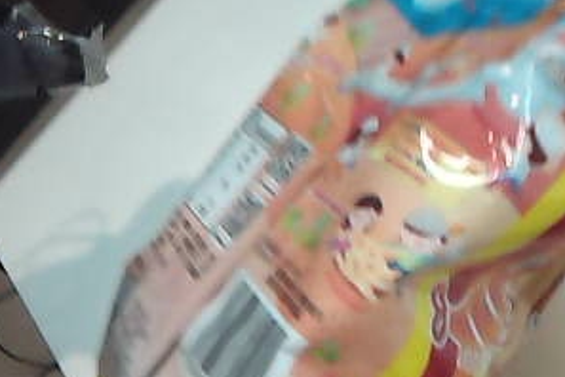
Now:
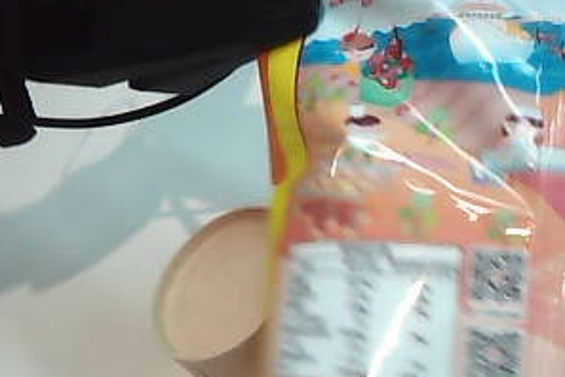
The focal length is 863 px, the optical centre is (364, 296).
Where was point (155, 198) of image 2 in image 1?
hidden
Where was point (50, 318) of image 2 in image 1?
hidden
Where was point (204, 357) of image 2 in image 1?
hidden
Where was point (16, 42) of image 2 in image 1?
moved
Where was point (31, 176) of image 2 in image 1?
[152, 119]
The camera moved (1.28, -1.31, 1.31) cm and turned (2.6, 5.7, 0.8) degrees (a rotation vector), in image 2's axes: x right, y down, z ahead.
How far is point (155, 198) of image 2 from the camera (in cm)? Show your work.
Same point in image 1: hidden, so can't triangulate
Estimated depth ≈ 48.3 cm
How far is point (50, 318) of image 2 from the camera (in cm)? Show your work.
Same point in image 1: hidden, so can't triangulate
Estimated depth ≈ 47.4 cm
